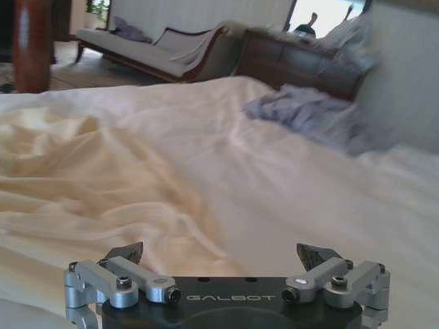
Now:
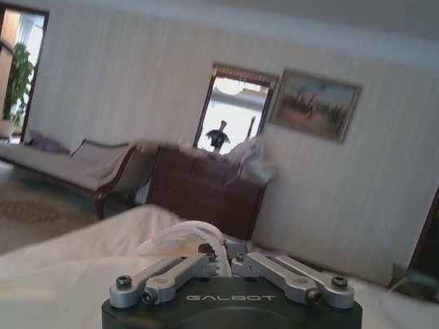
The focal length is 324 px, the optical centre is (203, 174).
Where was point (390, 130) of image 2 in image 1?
out of view
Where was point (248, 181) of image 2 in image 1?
[344, 69]
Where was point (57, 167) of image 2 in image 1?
[142, 53]
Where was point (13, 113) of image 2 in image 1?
[96, 4]
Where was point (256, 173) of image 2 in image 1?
[355, 59]
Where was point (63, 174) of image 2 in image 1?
[149, 61]
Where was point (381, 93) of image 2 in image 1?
out of view
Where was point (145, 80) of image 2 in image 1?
out of view
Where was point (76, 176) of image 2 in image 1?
[161, 63]
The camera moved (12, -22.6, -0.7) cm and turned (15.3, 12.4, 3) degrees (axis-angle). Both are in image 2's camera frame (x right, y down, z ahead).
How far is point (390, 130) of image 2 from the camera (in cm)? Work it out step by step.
Match in image 1: out of view, so can't triangulate
Estimated depth ≈ 317.1 cm
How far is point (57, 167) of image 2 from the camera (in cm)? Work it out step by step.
Match in image 1: (142, 53)
Lens distortion: small
Corrected for the turn = (142, 53) rotated by (-15.3, -12.4, -3) degrees = (67, 145)
Parallax in y = 145 - 167 = -22 px
Pixels from centre = 145 - 174 = -29 px
Depth = (focal length · move down - pixels from centre · move ahead) / parallax = (324 · (-22.6) - (-29) · (-0.7)) / (-22) = (-7322.4 - 20.3) / (-22) = -7342.7 / (-22) = 333.8 cm
